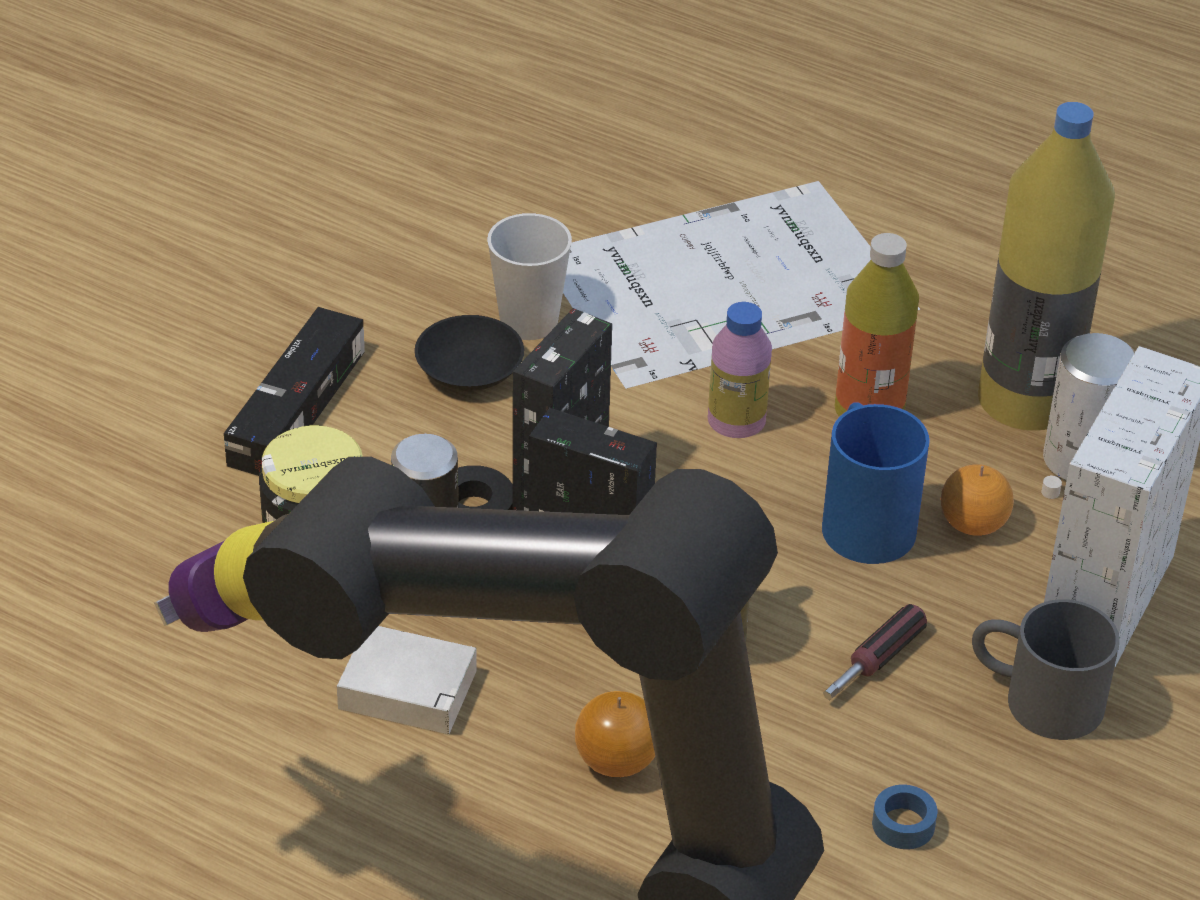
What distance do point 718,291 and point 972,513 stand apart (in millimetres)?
389

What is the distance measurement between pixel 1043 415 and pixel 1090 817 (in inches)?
17.38

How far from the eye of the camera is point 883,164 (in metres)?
2.749

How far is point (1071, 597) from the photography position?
221.5cm

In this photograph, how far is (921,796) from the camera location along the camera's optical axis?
2129 mm

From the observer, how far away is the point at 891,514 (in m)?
2.302

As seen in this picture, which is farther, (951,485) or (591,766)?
(951,485)

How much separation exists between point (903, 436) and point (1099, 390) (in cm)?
16.8

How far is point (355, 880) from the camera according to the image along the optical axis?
2.081 m

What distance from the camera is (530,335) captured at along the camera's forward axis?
8.321 ft

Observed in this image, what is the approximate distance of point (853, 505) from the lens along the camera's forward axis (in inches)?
90.60

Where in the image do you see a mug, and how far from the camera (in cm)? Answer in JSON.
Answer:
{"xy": [1056, 666], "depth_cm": 214.9}

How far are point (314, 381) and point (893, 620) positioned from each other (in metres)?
0.551

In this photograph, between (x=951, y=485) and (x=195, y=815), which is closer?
(x=195, y=815)

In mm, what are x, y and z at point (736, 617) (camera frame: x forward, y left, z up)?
(1762, -86, -105)

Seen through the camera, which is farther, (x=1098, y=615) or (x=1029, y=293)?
(x=1029, y=293)

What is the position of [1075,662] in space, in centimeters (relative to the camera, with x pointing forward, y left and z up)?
(224.1, -38.0, -17.0)

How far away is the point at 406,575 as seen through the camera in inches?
69.92
